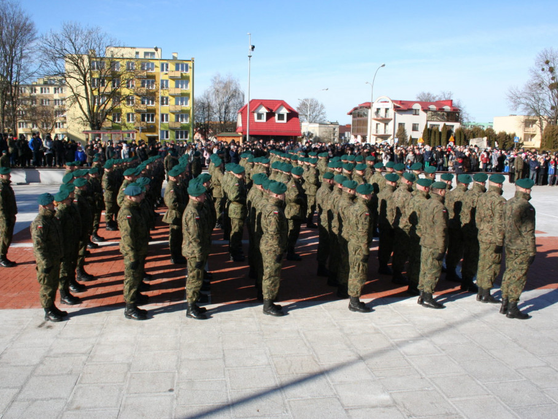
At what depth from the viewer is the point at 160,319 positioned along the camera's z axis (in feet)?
20.0

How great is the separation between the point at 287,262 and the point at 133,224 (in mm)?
3952

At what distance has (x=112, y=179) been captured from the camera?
1057 centimetres

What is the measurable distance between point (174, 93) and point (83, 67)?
21.7 meters

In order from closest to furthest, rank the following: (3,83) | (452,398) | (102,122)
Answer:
(452,398) → (3,83) → (102,122)

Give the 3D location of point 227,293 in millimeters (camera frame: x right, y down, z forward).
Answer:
(-855, 1389, 7243)

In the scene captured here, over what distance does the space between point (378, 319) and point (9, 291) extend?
5.80 meters

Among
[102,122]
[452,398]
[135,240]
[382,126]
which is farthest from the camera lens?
[382,126]

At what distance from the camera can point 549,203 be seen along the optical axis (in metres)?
18.2

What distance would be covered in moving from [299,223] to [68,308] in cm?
461

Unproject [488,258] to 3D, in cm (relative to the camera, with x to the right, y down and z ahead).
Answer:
(327, 77, 685)

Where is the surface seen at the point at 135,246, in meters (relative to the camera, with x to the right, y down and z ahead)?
(-1.99, 0.51, 6.04)

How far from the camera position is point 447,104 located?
2883 inches

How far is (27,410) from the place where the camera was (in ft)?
13.1

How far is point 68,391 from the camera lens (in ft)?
14.1

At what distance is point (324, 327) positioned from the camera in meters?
5.95

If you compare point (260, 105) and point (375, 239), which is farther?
point (260, 105)

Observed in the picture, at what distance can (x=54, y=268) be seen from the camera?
593 cm

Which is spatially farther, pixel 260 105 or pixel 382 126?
pixel 382 126

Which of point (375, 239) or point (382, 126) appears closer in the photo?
point (375, 239)

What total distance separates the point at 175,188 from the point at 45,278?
308cm

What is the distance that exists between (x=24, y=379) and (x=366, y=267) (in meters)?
4.45

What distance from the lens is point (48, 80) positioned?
42513 millimetres
